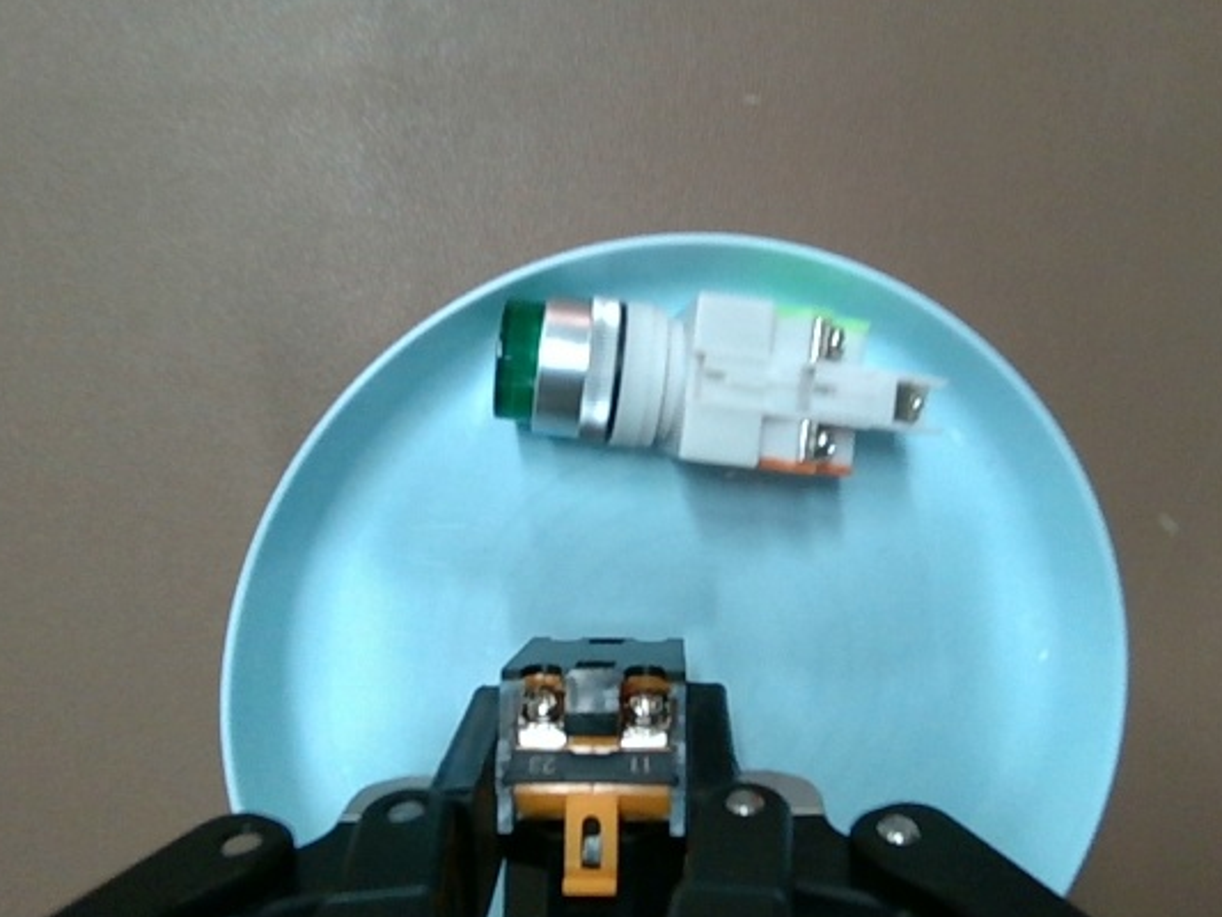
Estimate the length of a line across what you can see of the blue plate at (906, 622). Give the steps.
Actual size ≈ 17.6 cm
Opposite edges: (263, 521), (1116, 577)
Size in pixels = √((1116 - 263)² + (577 - 521)²) = 855 px
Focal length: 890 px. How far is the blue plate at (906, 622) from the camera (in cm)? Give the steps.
Depth = focal length · actual size / size in pixels = 890 · 17.6 / 855 = 18.3 cm
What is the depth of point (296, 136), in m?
0.184
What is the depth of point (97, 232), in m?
0.179
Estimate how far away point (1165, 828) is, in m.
0.212
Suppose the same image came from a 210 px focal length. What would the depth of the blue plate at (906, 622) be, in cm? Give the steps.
Depth = focal length · actual size / size in pixels = 210 · 17.6 / 855 = 4.3 cm
